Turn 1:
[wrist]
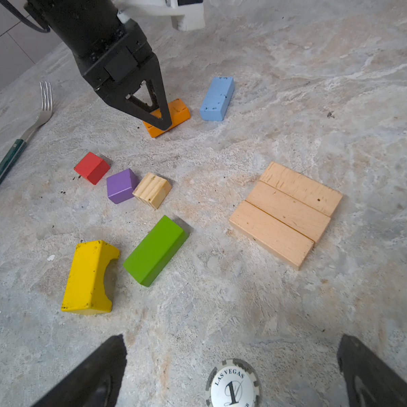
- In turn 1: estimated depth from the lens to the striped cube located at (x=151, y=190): 24.9 cm
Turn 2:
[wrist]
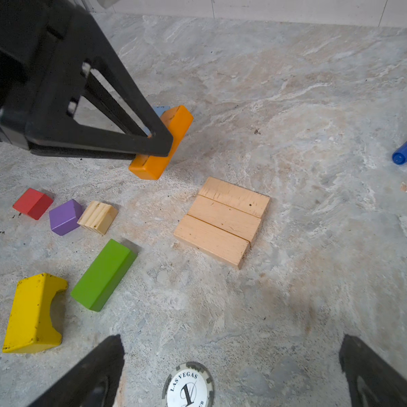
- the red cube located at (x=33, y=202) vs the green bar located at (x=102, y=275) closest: the green bar
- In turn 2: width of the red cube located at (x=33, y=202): 3.4 cm
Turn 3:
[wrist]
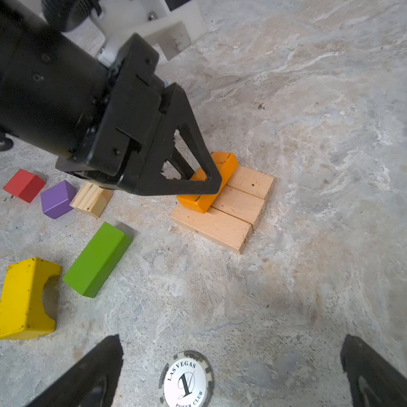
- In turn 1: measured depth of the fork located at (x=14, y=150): 34.4 cm
